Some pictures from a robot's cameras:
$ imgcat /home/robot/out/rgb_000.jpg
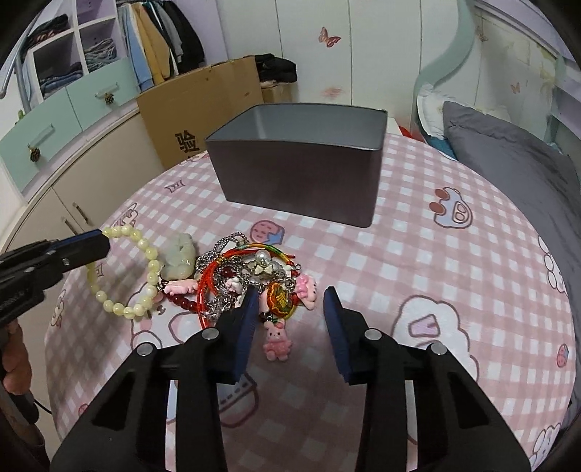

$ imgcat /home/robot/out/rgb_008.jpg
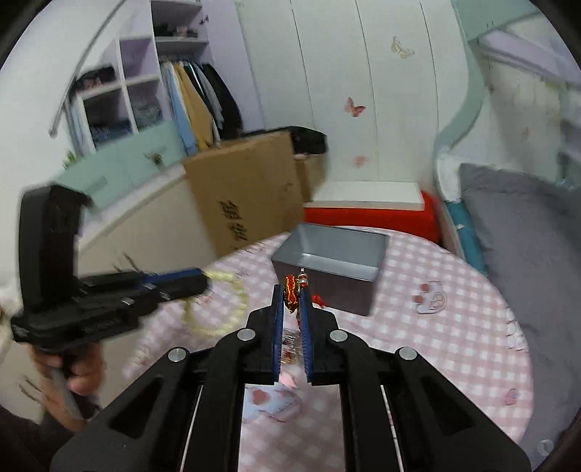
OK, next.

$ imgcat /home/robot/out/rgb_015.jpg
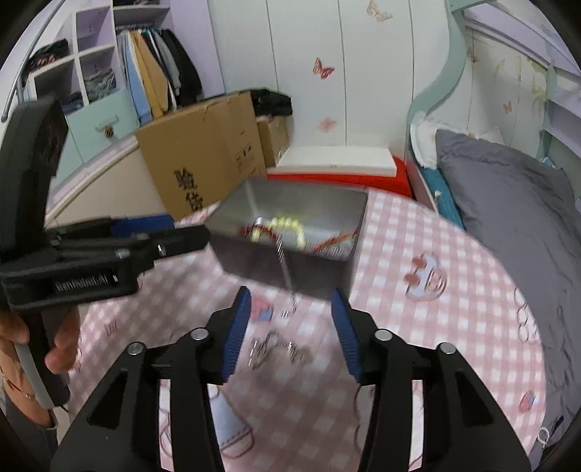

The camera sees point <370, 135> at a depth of 118.8cm.
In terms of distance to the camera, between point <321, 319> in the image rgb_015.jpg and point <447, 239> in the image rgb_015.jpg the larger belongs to point <447, 239> in the image rgb_015.jpg.
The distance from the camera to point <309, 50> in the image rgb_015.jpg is 91.8cm.
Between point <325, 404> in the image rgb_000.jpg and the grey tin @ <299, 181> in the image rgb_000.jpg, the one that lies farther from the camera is the grey tin @ <299, 181> in the image rgb_000.jpg.
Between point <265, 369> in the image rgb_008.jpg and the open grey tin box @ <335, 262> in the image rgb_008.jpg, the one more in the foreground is point <265, 369> in the image rgb_008.jpg.
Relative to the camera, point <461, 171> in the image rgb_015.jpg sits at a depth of 70.0cm.
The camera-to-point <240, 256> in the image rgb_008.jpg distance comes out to 42.7cm.
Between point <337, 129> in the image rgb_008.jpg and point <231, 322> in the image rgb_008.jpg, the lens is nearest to point <231, 322> in the image rgb_008.jpg.
